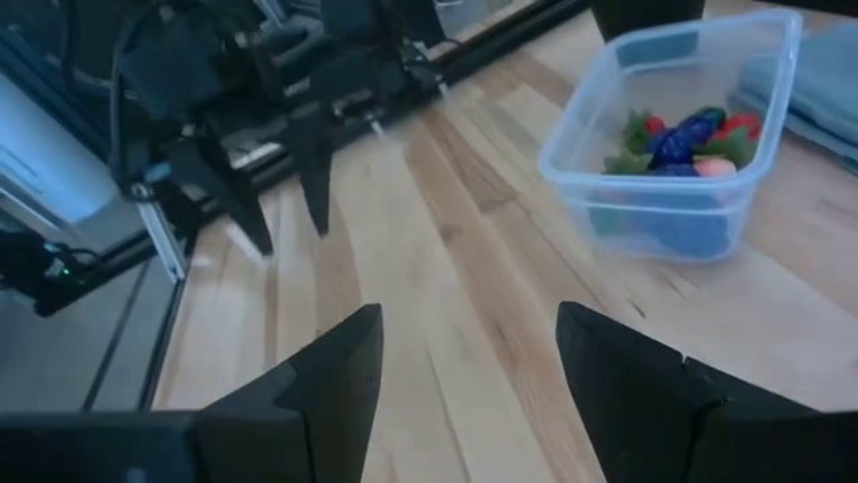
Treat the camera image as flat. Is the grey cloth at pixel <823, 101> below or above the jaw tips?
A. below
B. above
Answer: B
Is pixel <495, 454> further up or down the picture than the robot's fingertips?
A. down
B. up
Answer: A
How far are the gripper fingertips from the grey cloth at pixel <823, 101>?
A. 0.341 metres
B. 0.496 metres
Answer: A
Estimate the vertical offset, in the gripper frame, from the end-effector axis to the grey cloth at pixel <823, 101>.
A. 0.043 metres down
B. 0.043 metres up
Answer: B
